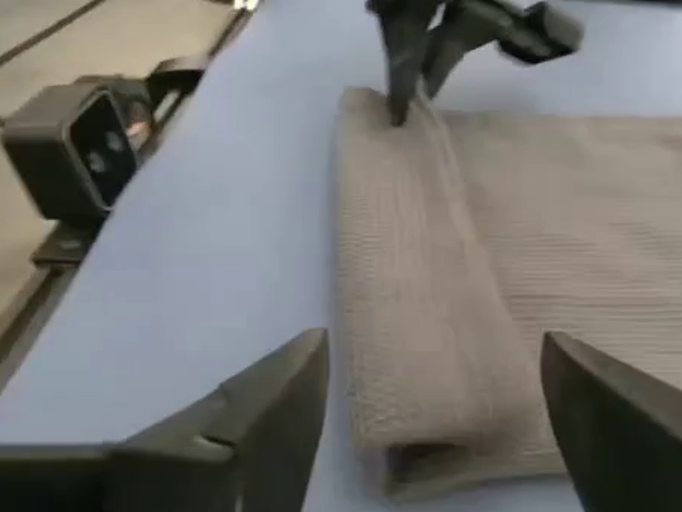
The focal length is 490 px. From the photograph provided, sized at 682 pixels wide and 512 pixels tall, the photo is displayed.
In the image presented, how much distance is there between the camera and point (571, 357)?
0.086 m

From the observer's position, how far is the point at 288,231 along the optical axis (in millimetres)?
238

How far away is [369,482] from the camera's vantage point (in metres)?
0.145

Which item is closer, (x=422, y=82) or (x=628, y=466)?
(x=628, y=466)

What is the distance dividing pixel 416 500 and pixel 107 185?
194mm

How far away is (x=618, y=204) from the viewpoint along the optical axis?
0.240 metres

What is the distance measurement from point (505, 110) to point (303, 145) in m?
0.142

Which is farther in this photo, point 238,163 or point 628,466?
point 238,163

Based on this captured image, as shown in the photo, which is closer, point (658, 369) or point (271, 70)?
point (658, 369)

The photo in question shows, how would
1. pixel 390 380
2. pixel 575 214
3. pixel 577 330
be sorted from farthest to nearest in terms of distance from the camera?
pixel 575 214 → pixel 577 330 → pixel 390 380

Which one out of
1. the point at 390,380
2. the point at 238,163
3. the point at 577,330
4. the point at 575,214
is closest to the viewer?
the point at 390,380

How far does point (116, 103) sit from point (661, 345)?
269 mm

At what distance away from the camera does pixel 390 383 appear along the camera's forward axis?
149 millimetres

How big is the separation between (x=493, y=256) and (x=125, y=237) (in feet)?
0.551

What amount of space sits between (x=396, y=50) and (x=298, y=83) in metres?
0.097

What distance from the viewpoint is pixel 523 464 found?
14.0 centimetres

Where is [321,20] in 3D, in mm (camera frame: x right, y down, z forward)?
(-17, -222, 466)

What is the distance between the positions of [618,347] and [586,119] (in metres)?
0.198

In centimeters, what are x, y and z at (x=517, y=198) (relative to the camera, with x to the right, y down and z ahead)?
(9.1, -3.0, 24.4)

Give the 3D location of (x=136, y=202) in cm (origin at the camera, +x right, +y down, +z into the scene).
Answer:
(-10.1, -2.7, 25.6)

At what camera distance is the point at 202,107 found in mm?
332

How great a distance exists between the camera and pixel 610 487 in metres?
0.074

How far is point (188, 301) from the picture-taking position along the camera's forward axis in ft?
0.675
